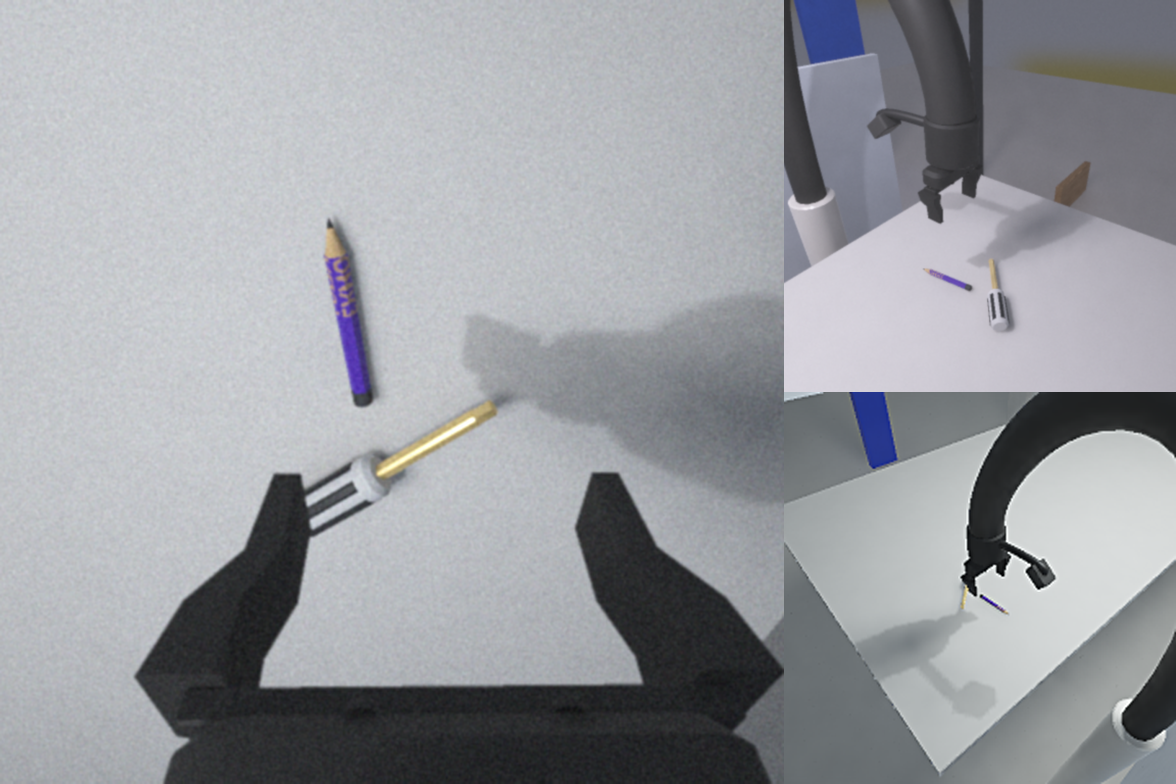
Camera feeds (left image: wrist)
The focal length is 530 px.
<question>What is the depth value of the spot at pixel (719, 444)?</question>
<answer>27.3 cm.</answer>
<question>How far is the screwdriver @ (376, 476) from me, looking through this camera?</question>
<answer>26.9 cm.</answer>
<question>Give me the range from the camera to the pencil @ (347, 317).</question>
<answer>22.7 cm.</answer>
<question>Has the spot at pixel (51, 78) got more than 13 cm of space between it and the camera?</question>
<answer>Yes.</answer>
